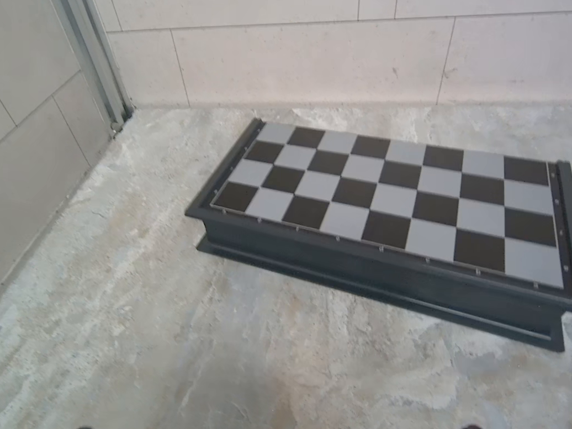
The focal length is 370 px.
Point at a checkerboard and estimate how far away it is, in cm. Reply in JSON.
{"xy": [465, 208], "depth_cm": 23.9}
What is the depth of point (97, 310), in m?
0.261
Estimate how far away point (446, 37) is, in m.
0.378
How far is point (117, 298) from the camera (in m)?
0.266
